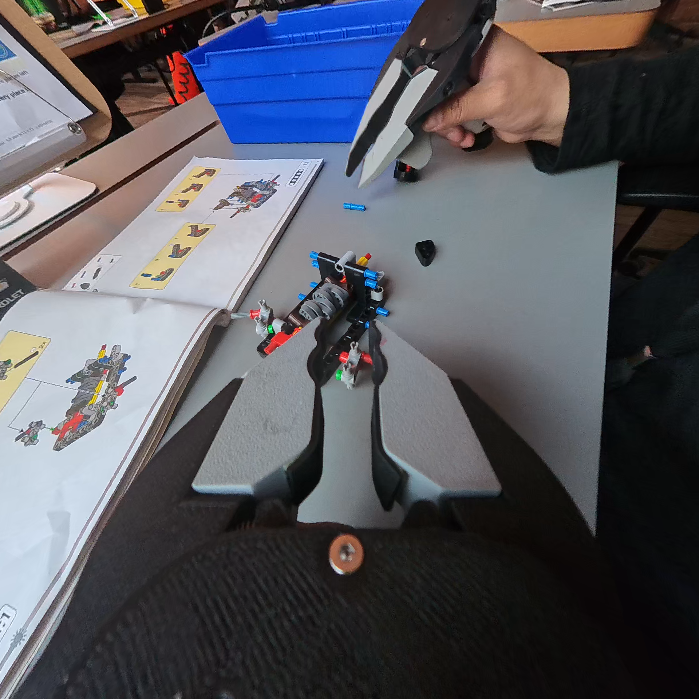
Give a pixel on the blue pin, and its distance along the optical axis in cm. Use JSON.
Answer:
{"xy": [353, 206], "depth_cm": 30.5}

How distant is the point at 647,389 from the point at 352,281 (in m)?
0.197

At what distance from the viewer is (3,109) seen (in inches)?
12.30

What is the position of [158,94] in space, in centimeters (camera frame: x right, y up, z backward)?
(-196.0, 262.3, -301.6)

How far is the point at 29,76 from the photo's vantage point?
33.0cm

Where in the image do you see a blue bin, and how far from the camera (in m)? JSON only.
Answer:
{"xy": [302, 75], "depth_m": 0.347}

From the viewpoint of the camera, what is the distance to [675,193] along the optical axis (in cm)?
28.9

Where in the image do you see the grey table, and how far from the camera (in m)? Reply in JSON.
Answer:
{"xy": [492, 340], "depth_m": 0.199}

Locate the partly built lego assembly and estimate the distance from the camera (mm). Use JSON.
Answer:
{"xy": [336, 299], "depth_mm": 205}

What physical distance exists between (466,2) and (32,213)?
0.543 m

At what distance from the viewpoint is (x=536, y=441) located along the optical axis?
6.31 inches

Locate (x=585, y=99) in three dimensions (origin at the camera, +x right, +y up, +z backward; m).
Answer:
(0.208, 0.220, -0.258)

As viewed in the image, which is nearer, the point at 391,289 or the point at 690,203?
the point at 391,289

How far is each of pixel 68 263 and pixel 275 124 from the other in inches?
12.21

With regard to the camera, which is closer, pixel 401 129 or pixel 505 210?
pixel 401 129

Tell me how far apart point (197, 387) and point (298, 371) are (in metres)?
0.145

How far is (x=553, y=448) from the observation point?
157mm

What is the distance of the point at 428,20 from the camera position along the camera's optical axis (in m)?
0.239

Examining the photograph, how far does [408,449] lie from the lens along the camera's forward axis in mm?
72

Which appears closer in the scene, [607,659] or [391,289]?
[607,659]

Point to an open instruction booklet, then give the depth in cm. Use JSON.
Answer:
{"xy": [189, 234], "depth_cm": 31.1}

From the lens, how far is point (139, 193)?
39.2 cm
